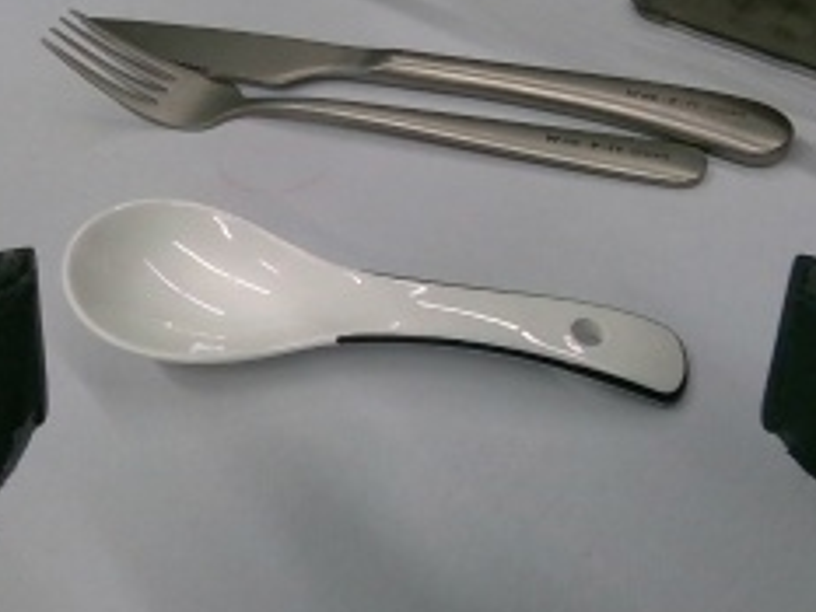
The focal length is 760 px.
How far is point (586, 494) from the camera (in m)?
0.14
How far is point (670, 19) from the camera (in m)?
0.22
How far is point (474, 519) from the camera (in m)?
0.14
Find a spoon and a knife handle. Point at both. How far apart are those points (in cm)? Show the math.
Spoon: at (337, 306), depth: about 17.3 cm
Knife handle: at (614, 103), depth: about 19.7 cm
Offset across the image: about 8.7 cm
Depth offset = 19.7 - 17.3 = 2.4 cm
Distance = sqrt(offset across the image^2 + depth offset^2) = sqrt(8.7^2 + 2.4^2) = 9.0 cm
